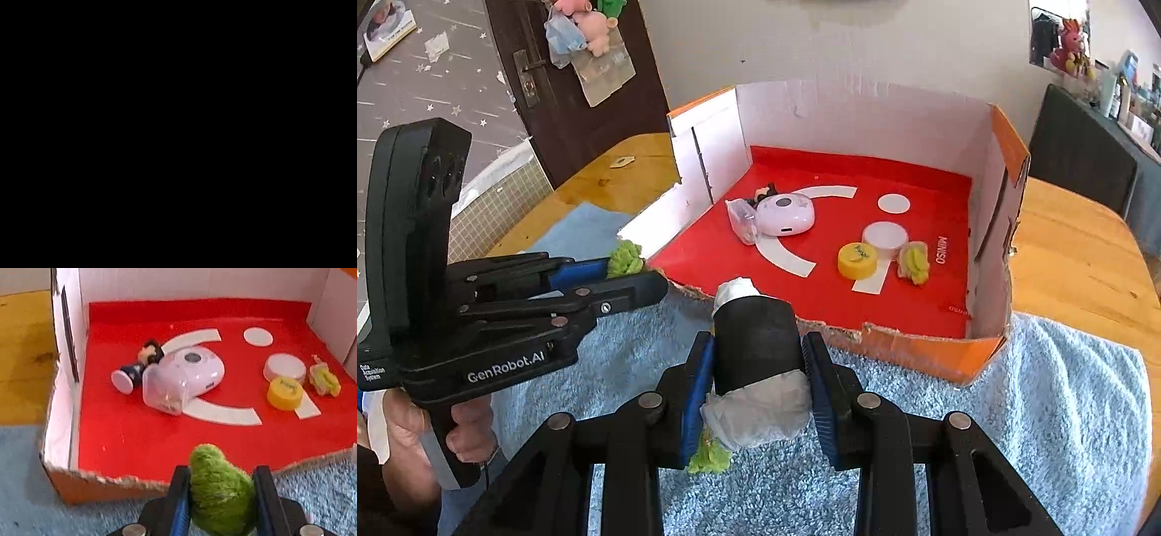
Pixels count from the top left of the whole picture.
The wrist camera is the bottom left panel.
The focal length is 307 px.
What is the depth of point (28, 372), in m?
0.246
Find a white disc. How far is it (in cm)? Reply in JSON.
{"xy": [285, 368], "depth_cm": 27.6}
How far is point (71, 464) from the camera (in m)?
0.178
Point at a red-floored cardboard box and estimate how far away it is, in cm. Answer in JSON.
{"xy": [132, 445], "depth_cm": 20.0}
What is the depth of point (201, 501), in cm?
10.1
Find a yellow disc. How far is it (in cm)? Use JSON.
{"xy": [285, 394], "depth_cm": 24.5}
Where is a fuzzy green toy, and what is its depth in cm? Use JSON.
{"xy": [221, 500], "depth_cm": 10.0}
